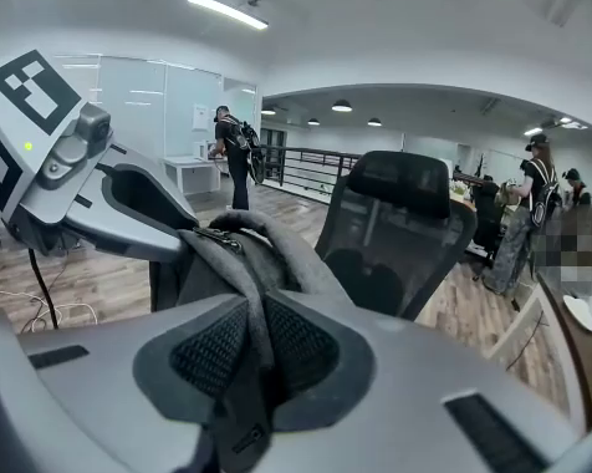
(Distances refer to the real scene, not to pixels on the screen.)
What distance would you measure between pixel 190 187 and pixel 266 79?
9.632 ft

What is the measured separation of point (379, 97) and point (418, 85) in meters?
1.863

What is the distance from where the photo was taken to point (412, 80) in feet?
6.592

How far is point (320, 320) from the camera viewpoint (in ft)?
0.264

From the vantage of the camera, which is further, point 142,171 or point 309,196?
point 309,196

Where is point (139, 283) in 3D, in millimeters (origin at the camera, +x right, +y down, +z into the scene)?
(-1197, 424, 1175)

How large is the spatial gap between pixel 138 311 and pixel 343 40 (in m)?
4.325

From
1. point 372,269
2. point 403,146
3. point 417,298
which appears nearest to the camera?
point 417,298

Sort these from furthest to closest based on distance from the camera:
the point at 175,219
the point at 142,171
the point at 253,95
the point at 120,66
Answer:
the point at 253,95 > the point at 120,66 > the point at 175,219 > the point at 142,171

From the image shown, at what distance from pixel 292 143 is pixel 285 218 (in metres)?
3.327

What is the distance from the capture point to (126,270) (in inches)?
47.97

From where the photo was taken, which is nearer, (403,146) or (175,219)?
(175,219)

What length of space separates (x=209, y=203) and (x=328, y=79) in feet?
9.930

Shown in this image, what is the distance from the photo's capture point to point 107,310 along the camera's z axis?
2.871ft

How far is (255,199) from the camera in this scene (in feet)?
10.745

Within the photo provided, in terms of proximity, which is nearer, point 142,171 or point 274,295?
point 274,295

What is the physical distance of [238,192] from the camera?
226.5 cm

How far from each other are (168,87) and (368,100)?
171.48 inches

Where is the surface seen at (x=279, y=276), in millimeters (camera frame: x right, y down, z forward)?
(-11, 27, 125)

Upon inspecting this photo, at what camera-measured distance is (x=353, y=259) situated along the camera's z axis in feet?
2.304

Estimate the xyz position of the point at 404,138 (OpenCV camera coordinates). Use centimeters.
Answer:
(273.9, -222.5, 398.7)

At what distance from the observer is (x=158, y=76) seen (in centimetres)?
174.4

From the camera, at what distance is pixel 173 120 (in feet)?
7.552
